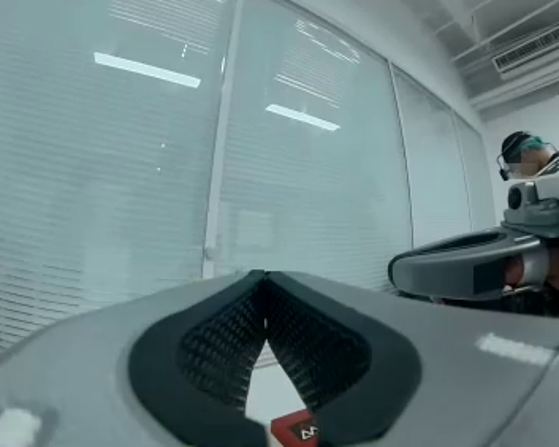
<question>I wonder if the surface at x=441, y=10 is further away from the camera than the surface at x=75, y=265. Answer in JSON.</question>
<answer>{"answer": true}</answer>
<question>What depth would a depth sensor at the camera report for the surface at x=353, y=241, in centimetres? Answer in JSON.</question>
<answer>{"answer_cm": 100.9}</answer>
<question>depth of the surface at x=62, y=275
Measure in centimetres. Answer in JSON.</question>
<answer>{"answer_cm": 48.2}</answer>
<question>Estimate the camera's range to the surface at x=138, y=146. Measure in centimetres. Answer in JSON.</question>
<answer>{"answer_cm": 57.6}</answer>
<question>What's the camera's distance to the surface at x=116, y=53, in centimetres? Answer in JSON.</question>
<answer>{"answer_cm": 51.0}</answer>
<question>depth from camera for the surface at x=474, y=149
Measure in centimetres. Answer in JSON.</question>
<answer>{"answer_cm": 208.7}</answer>
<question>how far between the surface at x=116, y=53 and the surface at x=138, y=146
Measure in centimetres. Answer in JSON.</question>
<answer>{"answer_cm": 32.6}</answer>
